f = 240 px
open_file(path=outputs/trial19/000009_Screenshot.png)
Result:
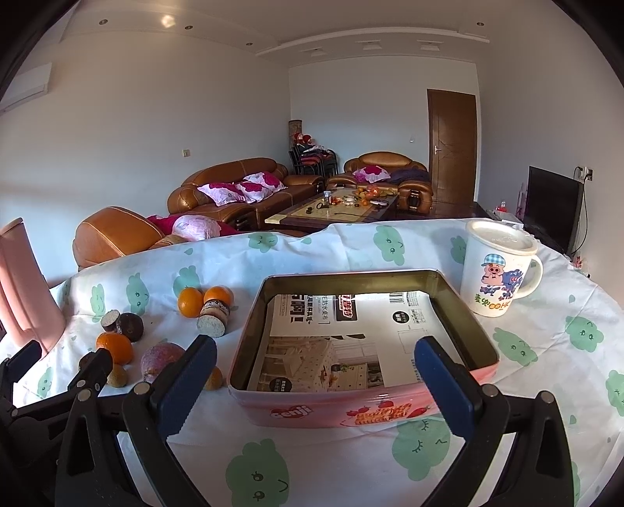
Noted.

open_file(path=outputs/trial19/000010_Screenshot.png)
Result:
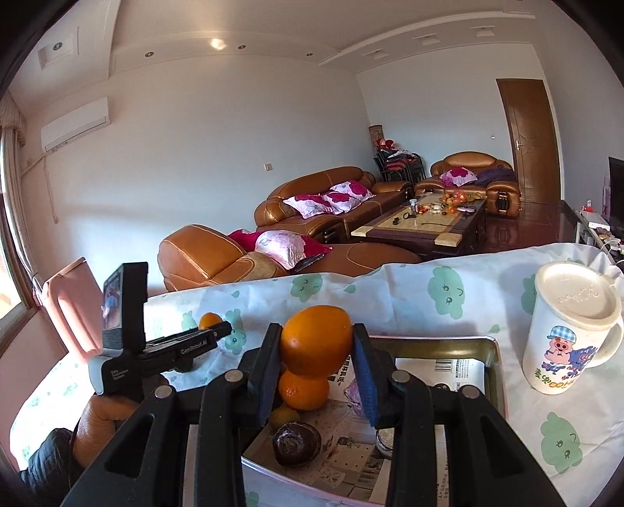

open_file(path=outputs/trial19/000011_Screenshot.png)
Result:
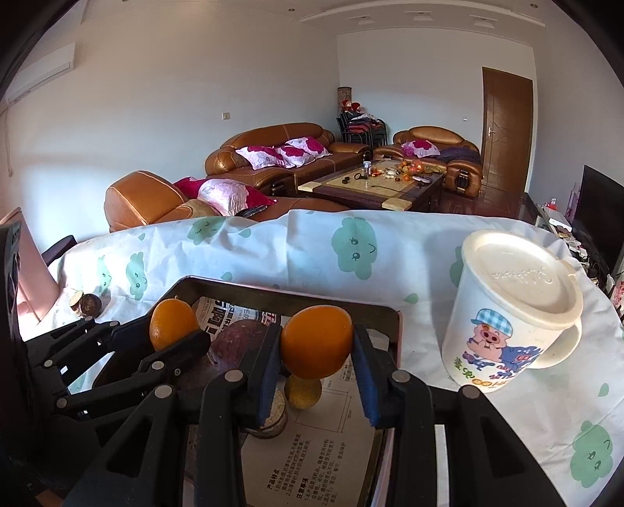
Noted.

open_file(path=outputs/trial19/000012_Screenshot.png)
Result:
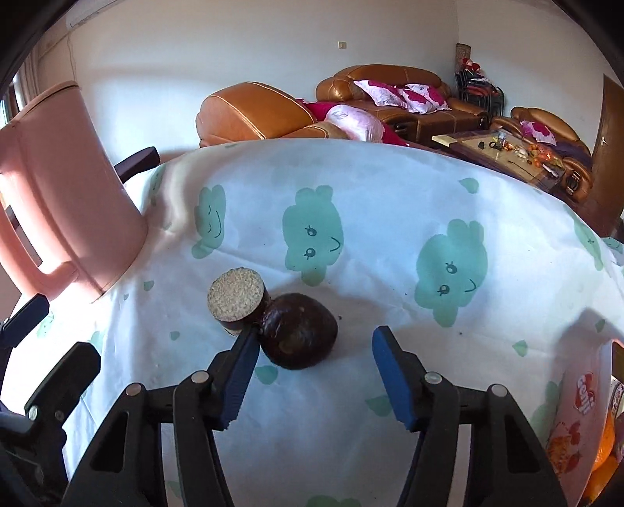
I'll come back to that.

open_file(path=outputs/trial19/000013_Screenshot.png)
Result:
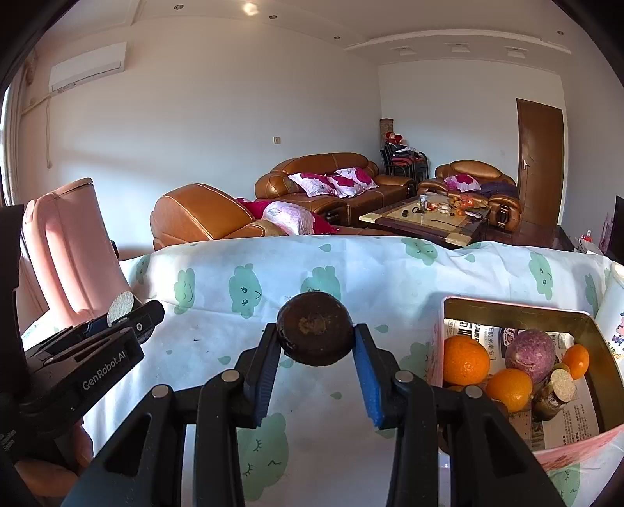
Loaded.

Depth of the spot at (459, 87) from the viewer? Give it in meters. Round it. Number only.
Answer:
2.6
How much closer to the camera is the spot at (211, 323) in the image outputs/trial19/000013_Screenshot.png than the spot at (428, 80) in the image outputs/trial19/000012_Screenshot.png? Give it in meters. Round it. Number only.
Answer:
1.8
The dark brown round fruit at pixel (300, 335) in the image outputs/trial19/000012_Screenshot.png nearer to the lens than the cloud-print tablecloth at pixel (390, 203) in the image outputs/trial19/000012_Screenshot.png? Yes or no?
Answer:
yes
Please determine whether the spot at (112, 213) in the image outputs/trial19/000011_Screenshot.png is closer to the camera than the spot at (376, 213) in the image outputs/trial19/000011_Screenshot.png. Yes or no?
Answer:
no
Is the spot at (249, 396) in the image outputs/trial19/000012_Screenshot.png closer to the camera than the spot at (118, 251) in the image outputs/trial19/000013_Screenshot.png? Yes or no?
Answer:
yes
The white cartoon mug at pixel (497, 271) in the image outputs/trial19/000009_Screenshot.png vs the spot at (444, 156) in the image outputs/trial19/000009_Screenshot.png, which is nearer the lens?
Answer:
white cartoon mug at pixel (497, 271) in the image outputs/trial19/000009_Screenshot.png
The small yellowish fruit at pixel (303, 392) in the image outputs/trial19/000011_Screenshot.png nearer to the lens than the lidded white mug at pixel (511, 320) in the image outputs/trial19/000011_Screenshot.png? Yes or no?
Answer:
no
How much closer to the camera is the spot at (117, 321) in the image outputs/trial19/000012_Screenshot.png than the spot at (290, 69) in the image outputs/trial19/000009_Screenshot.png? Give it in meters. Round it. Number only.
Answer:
3.4
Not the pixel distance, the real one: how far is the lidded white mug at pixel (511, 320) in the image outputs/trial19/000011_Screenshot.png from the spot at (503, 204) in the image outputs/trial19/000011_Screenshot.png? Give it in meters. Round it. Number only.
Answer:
3.7
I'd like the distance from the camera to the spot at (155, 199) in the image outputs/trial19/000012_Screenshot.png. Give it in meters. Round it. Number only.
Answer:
0.2
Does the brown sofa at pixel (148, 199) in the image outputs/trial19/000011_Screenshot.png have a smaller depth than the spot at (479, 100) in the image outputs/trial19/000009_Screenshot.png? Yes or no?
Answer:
yes
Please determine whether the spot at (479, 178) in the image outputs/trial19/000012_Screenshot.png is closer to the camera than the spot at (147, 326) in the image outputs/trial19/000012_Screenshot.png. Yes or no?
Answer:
yes
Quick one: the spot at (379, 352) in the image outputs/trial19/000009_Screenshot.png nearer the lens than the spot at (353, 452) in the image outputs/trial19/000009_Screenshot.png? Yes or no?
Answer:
no
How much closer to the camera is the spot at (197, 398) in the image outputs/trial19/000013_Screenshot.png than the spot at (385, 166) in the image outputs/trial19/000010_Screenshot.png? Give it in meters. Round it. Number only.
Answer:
3.7
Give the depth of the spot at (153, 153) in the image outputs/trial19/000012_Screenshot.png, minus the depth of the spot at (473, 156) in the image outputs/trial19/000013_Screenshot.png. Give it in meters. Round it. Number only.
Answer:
-1.8
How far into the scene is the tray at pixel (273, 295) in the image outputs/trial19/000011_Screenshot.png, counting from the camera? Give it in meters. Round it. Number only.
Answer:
0.2
